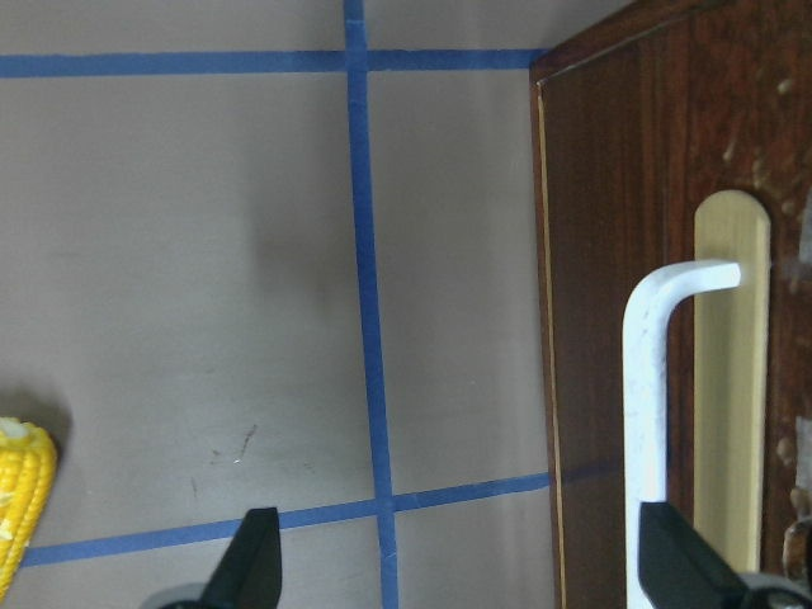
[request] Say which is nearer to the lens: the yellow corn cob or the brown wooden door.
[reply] brown wooden door
